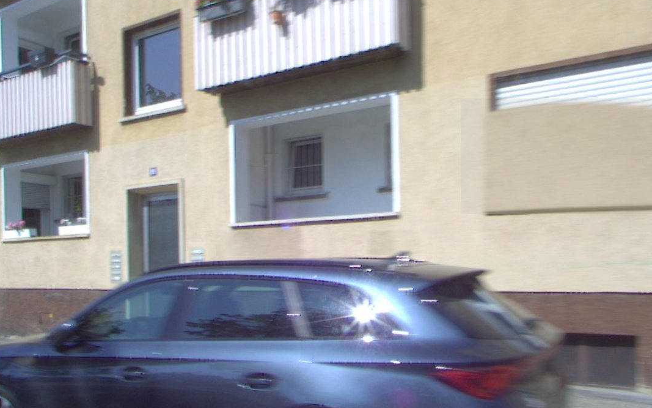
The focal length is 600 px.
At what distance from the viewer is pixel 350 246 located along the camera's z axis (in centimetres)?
741

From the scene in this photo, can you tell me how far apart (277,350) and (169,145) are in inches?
262

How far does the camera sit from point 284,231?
7.98 metres

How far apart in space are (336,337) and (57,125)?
8.75 m

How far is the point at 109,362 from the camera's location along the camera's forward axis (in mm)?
3653

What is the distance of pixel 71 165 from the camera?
12478 mm

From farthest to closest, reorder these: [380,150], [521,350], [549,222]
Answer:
[380,150], [549,222], [521,350]

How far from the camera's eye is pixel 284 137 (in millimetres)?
9609

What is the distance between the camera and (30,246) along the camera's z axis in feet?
36.1

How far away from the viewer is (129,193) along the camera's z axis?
9.66 m

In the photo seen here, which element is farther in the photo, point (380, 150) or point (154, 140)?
point (154, 140)

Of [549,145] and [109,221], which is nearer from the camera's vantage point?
[109,221]

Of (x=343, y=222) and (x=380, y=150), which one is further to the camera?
(x=380, y=150)

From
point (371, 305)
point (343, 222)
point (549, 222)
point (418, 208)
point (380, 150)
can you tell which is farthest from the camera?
point (380, 150)

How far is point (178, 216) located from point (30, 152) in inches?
115

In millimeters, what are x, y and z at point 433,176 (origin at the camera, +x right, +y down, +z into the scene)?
(1218, -288, 6894)

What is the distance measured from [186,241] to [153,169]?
49.9 inches

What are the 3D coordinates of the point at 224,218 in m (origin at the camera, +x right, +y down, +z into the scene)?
(-1.45, 0.21, 8.57)

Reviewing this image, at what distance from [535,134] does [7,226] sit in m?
9.81

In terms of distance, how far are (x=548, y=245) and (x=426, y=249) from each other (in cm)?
134

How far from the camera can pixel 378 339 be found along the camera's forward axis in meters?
2.93

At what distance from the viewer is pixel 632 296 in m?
5.74

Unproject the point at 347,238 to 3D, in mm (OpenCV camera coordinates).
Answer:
(261, 413, 7449)
